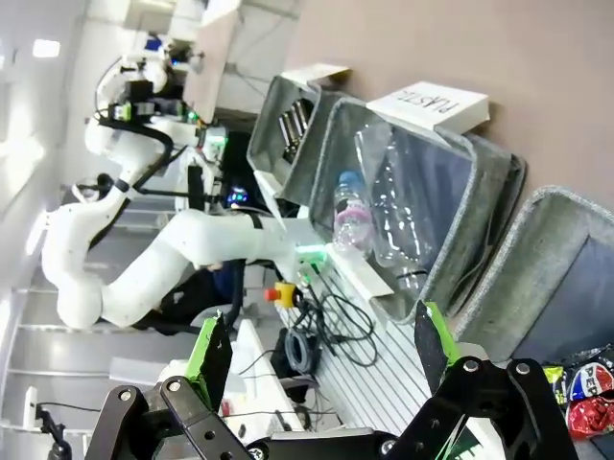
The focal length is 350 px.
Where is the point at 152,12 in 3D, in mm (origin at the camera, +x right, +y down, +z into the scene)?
(-2467, -3556, 4376)

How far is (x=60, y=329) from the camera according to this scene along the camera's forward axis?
9.580 ft

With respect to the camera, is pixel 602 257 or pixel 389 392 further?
pixel 389 392

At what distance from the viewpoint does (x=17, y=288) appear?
285.3 cm

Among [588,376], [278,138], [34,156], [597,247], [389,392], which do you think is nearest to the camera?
[588,376]

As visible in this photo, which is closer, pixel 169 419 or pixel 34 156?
pixel 169 419

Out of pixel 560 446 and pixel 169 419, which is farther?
pixel 169 419

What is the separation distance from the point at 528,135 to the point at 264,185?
20.23 inches

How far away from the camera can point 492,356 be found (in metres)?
0.339

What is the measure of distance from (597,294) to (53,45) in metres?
5.027

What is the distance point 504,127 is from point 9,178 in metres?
3.941

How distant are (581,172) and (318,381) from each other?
89.6 centimetres

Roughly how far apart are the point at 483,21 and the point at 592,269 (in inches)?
13.57

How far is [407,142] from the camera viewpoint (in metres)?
0.490

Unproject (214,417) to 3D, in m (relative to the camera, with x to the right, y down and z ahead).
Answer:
(-0.028, 0.054, 0.092)

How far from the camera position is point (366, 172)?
552 millimetres

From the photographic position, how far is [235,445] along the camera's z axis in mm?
81

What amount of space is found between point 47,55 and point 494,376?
15.797 feet

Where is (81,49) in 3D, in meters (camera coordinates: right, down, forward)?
(-3.482, -2.882, 4.029)

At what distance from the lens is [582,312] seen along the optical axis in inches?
10.48

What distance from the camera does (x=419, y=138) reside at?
46.8 cm

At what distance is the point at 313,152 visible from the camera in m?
0.598

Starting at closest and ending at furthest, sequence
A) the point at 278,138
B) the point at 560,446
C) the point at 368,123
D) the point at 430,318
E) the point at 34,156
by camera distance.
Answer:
the point at 560,446 < the point at 430,318 < the point at 368,123 < the point at 278,138 < the point at 34,156
